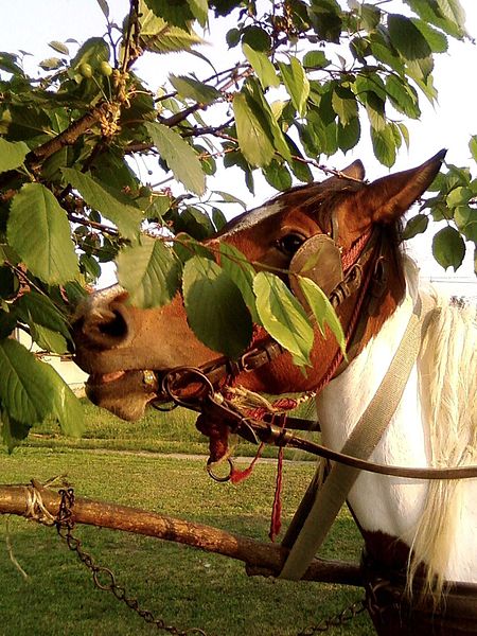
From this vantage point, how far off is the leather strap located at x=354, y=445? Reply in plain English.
From where the picture was taken, the leather strap located at x=354, y=445 is about 1.56 metres away.
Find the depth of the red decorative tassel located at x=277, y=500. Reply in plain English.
The camera sees the red decorative tassel located at x=277, y=500 at a depth of 1.73 metres.
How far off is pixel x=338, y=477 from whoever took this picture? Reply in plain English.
The estimated depth of pixel x=338, y=477 from the camera is 1.58 metres.
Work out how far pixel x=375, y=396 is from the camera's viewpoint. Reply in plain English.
Pixel x=375, y=396 sits 1.56 metres from the camera.
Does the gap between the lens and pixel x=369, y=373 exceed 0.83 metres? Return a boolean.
True
